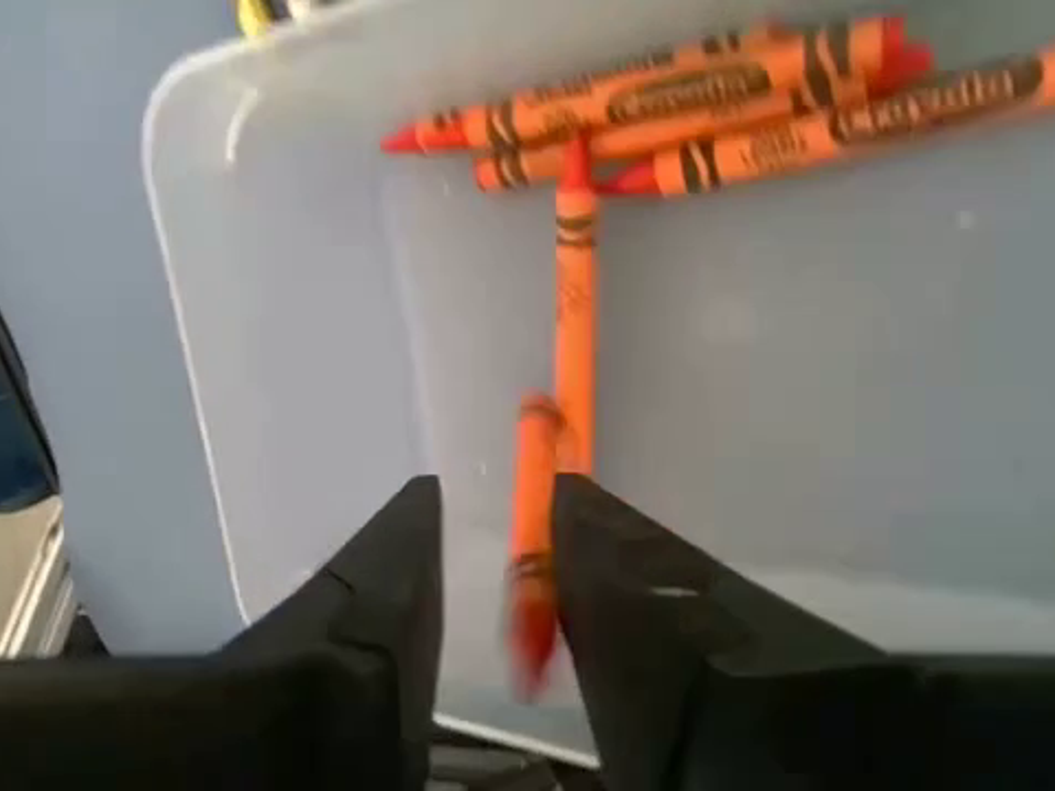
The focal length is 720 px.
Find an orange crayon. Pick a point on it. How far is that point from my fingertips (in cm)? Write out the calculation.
Where the fingertips would meet: at (496, 514), depth ≈ 10.9 cm
Orange crayon: at (669, 84), depth ≈ 13.4 cm
Ahead = object depth - fingertip depth = 13.4 - 10.9 = 2.5 cm
Right of the fingertips ≈ 3.5 cm
Down from the fingertips ≈ -7.7 cm
Straight-line distance = sqrt(ahead^2 + right^2 + down^2) = sqrt(2.5^2 + 3.5^2 + (-7.7)^2) = 8.8 cm
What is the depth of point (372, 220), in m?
0.19
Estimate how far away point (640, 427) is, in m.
0.17
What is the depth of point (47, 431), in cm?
31.9
